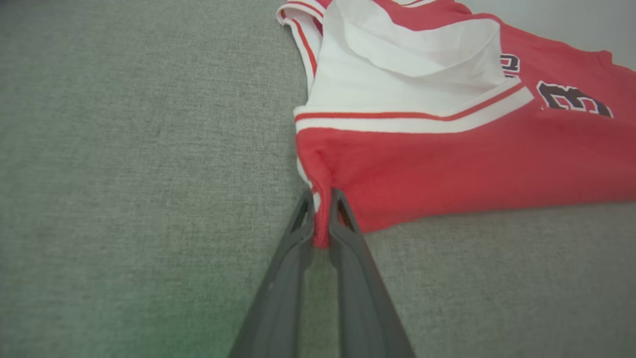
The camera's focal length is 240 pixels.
Of pixel [384, 249] and pixel [325, 83], the one sitting further away is pixel [325, 83].
Pixel [497, 126] is farther from the camera than pixel [499, 252] by 0.9 inches.
Pixel [491, 70] is at a depth of 6.2 inches.
Taking depth into account, pixel [497, 126] and pixel [508, 303] are 4.0 inches apart.
